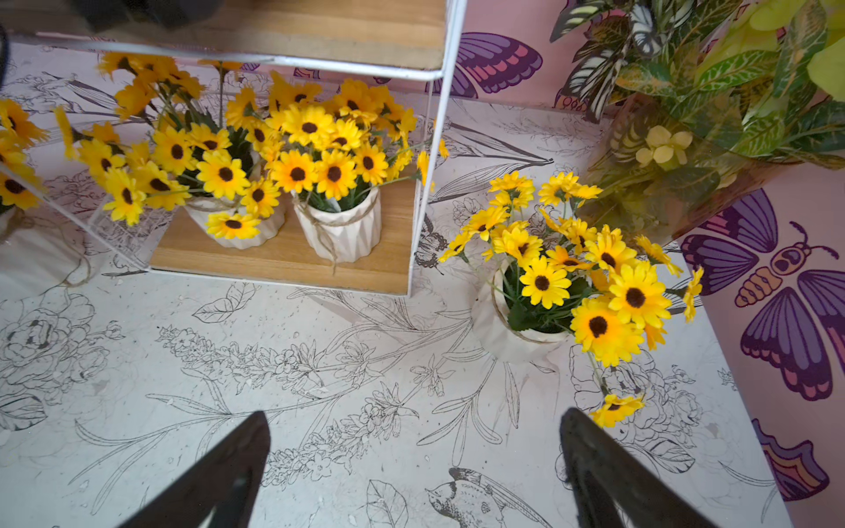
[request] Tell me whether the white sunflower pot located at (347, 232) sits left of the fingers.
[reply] Yes
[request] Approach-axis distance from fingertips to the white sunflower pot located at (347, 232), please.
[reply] Around 8.4 inches
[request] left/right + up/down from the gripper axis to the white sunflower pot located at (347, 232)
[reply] Left by 2.7 inches, then down by 0.9 inches
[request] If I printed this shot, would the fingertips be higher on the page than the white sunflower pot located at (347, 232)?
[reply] No
